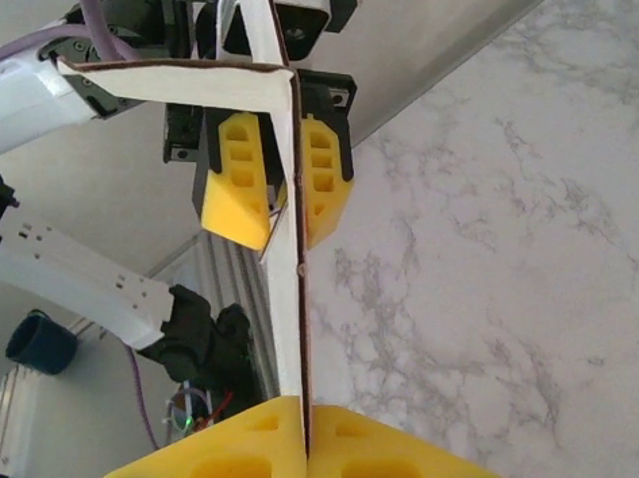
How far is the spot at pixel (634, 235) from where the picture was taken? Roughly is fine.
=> It's about 49cm away.
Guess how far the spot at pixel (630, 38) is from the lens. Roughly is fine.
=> The spot at pixel (630, 38) sits about 62cm away.
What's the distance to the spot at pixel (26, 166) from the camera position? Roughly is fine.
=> Somewhere near 76cm.
